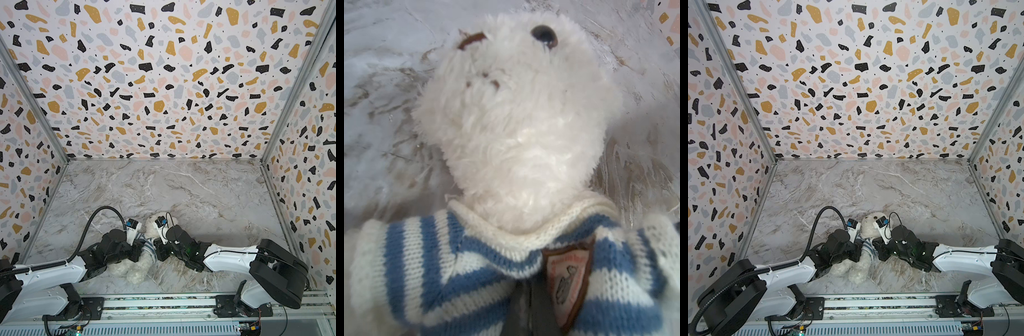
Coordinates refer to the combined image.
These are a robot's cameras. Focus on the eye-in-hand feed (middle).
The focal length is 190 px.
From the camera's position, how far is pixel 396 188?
0.449ft

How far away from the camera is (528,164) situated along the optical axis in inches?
3.37

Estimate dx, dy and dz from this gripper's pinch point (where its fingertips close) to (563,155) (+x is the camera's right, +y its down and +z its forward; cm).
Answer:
(1.7, -6.1, 0.0)

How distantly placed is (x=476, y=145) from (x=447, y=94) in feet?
0.076

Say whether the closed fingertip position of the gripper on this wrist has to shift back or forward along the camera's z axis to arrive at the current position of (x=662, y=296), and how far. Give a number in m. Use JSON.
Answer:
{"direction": "back", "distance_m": 0.033}

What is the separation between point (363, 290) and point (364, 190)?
0.233 feet

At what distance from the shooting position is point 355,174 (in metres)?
0.132

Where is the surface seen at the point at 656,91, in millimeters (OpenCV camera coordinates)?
(272, -133, 334)

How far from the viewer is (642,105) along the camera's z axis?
297 mm

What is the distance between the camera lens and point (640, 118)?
28.0cm

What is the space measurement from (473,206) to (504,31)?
0.250 feet

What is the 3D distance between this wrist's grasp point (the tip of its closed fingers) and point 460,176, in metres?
0.061

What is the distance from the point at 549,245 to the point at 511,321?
3.1cm

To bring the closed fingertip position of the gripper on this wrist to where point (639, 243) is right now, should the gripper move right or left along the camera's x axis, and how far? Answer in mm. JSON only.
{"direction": "right", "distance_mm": 40}

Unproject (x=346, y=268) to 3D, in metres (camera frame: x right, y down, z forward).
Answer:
(-0.067, 0.038, 0.082)

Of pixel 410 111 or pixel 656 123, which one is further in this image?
pixel 656 123

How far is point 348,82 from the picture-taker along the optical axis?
15.3 cm

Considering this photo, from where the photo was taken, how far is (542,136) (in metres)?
0.087

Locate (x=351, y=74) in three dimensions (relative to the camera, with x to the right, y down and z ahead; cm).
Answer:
(-11.8, -6.5, 15.6)

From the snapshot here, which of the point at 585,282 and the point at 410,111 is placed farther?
the point at 410,111

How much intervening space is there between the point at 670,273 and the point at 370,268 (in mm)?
111

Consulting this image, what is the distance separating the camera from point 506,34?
0.288ft

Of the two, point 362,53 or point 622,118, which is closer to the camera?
point 362,53

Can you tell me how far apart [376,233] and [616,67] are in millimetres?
373

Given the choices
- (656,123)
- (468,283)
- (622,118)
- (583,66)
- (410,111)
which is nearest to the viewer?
(468,283)

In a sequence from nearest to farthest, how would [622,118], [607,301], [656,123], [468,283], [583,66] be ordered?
1. [607,301]
2. [468,283]
3. [583,66]
4. [622,118]
5. [656,123]

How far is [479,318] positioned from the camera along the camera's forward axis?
2.94 inches
